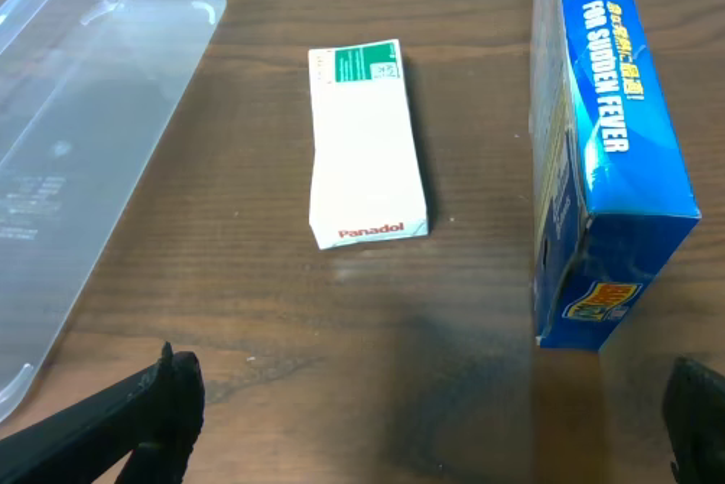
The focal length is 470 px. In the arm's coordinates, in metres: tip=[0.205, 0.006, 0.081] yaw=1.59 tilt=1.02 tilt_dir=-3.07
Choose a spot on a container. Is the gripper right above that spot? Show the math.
Container: at (94, 33)
Where the gripper would land: (452, 456)
Error right in the picture ≈ -0.193 m
Error up in the picture ≈ 0.207 m
Picture right, in the arm's axes = (cos(yaw), sin(yaw)) = (cos(1.59), sin(1.59)) = (-0.019, 1.000)
Picture up, in the arm's axes = (-sin(yaw), cos(yaw)) = (-1.000, -0.019)
Move = error right × picture right + error up × picture up = -0.193 × (-0.019, 1.000) + 0.207 × (-1.000, -0.019) = (-0.203, -0.197) m
New position = tip + move = (0.205, 0.006) + (-0.203, -0.197) = (0.002, -0.191) m
Length of the move = √((-0.203)² + (-0.197)²) = 0.283 m
Lined up (within 0.02 m)? 0.283 ≥ 0.02, so no
